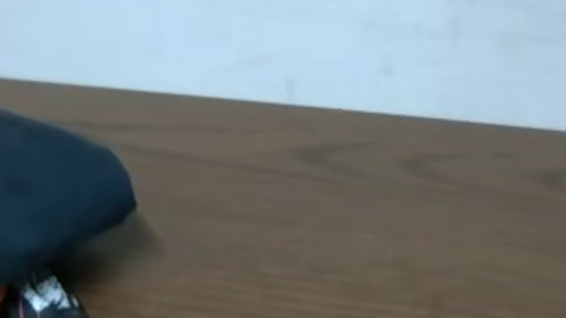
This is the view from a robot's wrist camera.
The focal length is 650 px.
What's the z-distance of the surface at (297, 279) from the camera? [cm]

38.7 centimeters

Does the surface at (32, 139) fall at a range of less than 70 centimeters from the camera? Answer yes or no.

Yes

I want to know how far the surface at (303, 113) is from the camera. [cm]

60.7 centimeters

From this vantage point, how far off is the surface at (46, 295)? [cm]

32.9 centimeters

camera to the surface at (365, 93) distance pls
[cm]

60.9 centimeters

Can you tell me which is farther away, the surface at (228, 224) or the surface at (260, 133)?

The surface at (260, 133)

